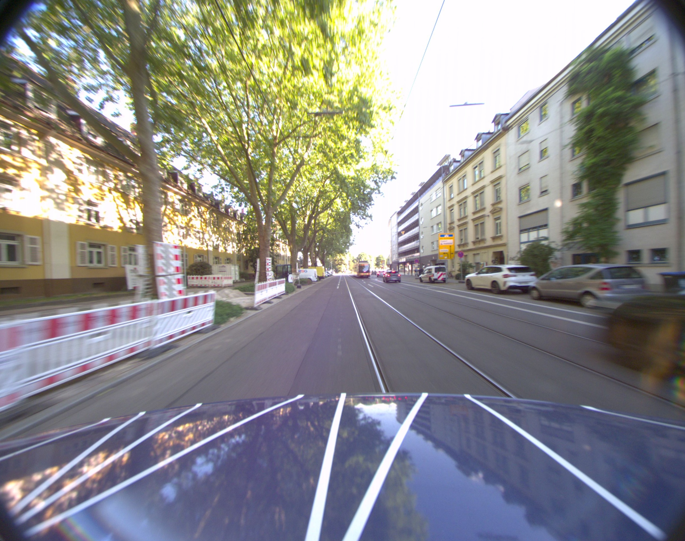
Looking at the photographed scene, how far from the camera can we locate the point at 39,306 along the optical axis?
10.9m

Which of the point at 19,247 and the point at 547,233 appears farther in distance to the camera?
the point at 547,233

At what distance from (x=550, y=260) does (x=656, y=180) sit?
5937 mm

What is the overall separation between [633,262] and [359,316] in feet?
51.7

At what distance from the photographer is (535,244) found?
1705 cm

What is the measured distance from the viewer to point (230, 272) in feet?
97.7

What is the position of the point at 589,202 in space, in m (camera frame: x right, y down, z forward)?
(13.49, -3.86, 13.18)

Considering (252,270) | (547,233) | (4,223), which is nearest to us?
(4,223)

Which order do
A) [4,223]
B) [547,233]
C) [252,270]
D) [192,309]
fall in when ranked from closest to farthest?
[192,309]
[4,223]
[547,233]
[252,270]

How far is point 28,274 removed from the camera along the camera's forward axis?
13.1m

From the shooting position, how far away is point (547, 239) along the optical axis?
16.3 metres

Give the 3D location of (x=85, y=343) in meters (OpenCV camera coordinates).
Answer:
(-3.83, 1.05, 3.57)

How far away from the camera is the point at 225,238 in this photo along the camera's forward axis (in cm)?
3594

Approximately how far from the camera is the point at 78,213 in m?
15.5

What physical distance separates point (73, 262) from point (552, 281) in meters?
26.5

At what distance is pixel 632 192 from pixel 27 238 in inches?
1282

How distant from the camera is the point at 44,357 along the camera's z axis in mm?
3079

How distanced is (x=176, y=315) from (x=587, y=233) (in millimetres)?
19762

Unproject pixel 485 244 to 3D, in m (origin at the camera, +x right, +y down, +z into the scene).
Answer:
(15.42, -3.16, 26.23)

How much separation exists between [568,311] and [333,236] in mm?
45023

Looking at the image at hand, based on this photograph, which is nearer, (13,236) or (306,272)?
(13,236)

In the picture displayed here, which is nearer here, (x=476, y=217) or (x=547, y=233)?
(x=547, y=233)

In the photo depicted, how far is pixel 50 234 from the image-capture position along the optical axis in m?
14.1
